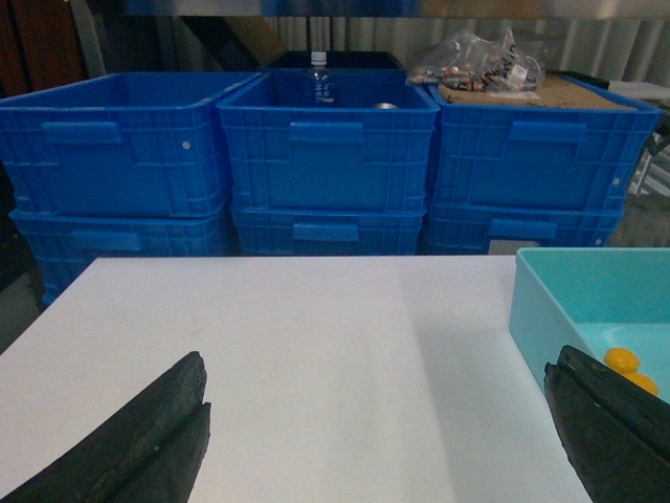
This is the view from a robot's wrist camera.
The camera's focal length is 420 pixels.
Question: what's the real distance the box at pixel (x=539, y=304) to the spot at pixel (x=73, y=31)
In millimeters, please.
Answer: Approximately 1039mm

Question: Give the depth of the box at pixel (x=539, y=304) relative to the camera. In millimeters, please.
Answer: Approximately 398mm

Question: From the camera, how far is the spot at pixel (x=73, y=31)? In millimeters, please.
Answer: Approximately 885mm

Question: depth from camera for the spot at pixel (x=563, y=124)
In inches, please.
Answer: Approximately 23.6in

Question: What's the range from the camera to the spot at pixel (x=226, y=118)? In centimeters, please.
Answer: Approximately 58.4cm

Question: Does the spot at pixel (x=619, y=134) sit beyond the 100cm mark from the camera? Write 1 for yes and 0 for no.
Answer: 0

